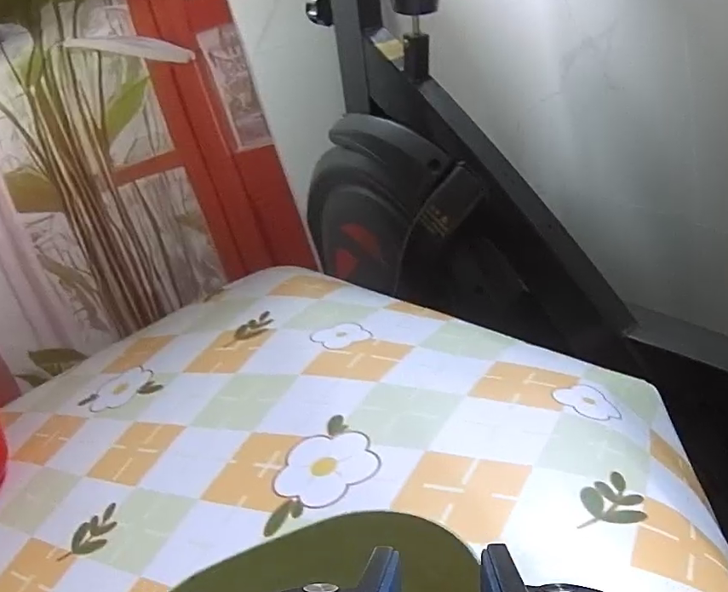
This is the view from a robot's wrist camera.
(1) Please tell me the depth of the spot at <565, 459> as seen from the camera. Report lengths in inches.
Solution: About 11.5 inches from the camera.
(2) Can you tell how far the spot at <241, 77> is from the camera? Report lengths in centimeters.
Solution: Roughly 68.9 centimeters.
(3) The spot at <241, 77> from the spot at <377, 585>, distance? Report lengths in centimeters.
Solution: It comes to 67.3 centimeters.
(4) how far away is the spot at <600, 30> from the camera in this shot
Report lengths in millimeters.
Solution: I'd estimate 734 millimeters.
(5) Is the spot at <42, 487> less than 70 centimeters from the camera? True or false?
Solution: true
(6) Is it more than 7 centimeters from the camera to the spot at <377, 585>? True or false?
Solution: true
